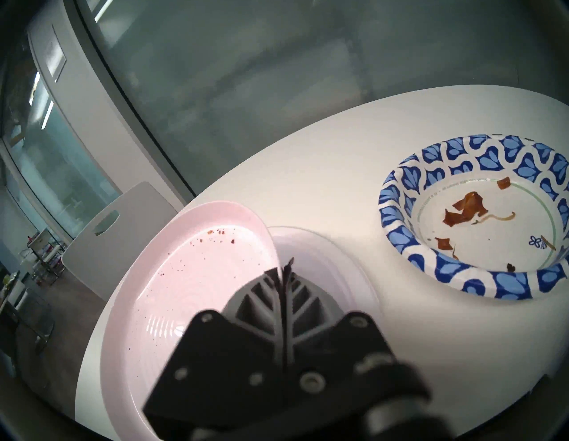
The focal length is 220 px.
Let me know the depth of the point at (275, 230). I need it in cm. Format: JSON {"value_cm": 24.6}
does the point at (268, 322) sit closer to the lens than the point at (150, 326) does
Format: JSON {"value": true}
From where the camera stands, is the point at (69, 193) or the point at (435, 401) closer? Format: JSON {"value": "point at (435, 401)"}
